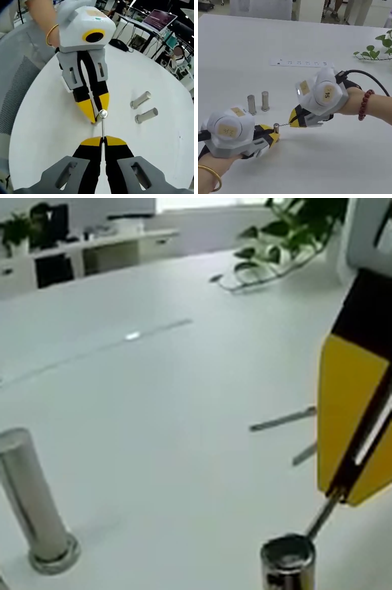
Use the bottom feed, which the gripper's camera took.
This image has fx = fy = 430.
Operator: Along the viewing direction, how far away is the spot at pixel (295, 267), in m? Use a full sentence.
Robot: From the lens, the spot at pixel (295, 267) is about 0.841 meters away.
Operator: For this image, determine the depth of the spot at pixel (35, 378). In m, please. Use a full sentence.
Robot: The distance between the lens and the spot at pixel (35, 378) is 0.413 meters.
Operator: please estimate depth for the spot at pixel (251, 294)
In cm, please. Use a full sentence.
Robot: The spot at pixel (251, 294) appears at a camera distance of 67.5 centimeters.
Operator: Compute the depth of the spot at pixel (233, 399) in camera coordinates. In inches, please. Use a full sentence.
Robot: The spot at pixel (233, 399) appears at a camera distance of 12.7 inches.
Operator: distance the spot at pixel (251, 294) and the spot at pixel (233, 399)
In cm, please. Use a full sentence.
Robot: distance from the spot at pixel (251, 294) to the spot at pixel (233, 399) is roughly 39.3 centimeters
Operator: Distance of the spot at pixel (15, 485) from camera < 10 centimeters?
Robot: no
